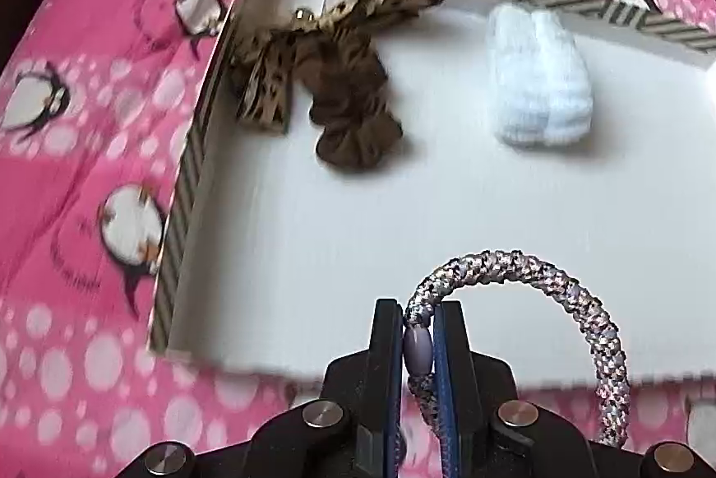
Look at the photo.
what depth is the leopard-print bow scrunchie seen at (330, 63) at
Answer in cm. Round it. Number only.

24

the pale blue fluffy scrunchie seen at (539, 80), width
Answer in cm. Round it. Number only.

5

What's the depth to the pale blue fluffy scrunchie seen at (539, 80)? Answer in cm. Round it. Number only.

24

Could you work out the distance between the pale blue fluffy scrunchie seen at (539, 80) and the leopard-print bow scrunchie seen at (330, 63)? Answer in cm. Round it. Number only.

10

